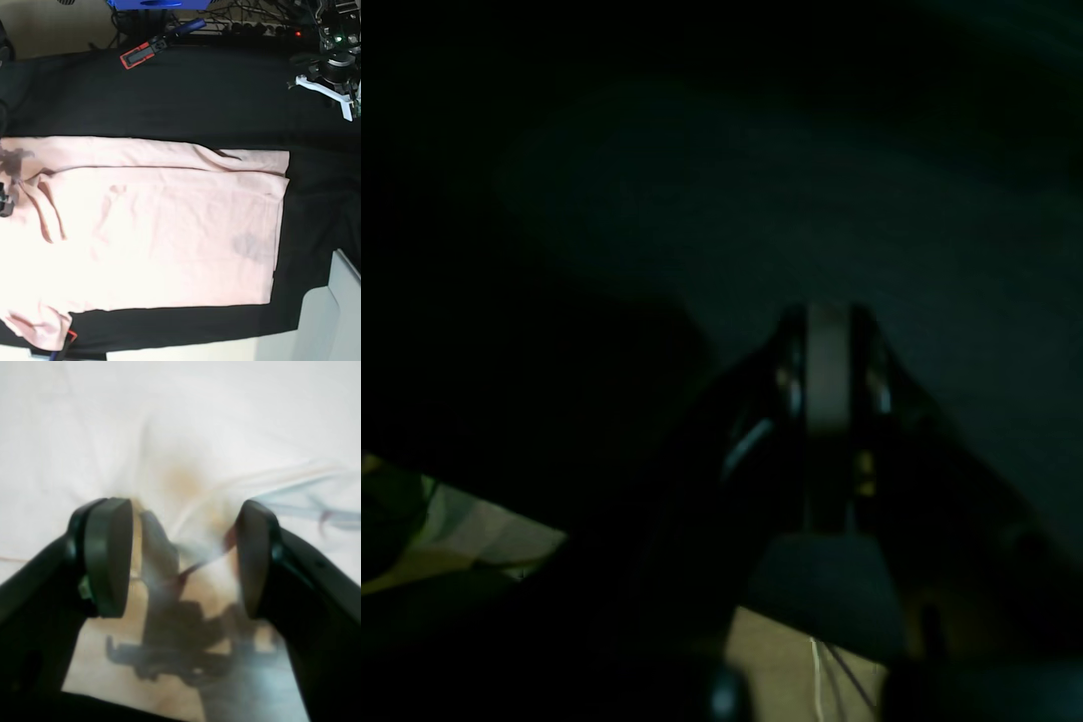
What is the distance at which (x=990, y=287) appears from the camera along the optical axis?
0.140 meters

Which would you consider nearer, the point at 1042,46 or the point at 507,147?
the point at 1042,46

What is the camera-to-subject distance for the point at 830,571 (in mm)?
155

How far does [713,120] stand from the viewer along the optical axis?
16.3 centimetres

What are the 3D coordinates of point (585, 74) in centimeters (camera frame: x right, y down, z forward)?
(-4.0, -8.6, 17.4)

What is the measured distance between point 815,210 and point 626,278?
0.198ft

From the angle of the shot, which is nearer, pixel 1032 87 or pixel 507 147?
pixel 1032 87

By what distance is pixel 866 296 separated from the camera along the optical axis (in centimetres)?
15.1

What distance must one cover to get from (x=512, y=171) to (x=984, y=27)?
0.145 m

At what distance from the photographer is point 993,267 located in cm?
14.0

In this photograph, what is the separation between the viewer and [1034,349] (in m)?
0.137

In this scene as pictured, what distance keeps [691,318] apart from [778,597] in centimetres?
8.7

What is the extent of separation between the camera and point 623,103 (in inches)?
6.74

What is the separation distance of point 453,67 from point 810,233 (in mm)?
124

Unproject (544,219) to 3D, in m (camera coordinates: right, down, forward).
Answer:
(-0.053, -0.044, 0.181)

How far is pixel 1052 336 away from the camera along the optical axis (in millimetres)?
135

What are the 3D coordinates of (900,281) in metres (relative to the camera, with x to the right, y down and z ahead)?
(0.051, -0.023, 0.148)

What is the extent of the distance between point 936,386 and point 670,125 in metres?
0.109

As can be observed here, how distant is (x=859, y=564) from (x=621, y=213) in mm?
126

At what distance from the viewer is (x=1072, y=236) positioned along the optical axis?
5.24 inches
